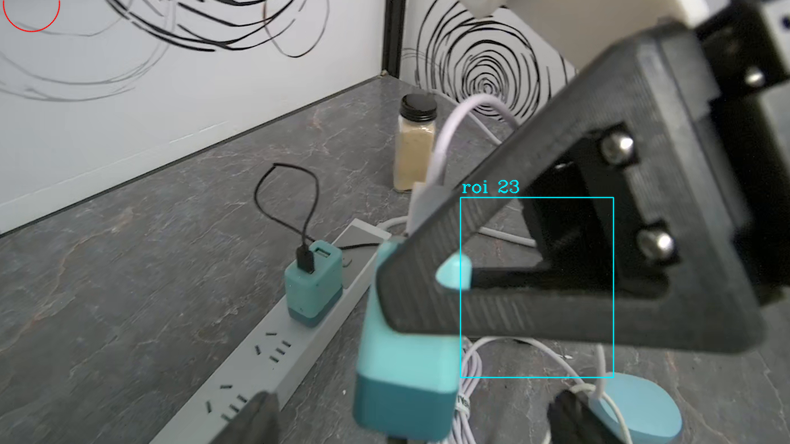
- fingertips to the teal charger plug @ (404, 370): 1.3 cm
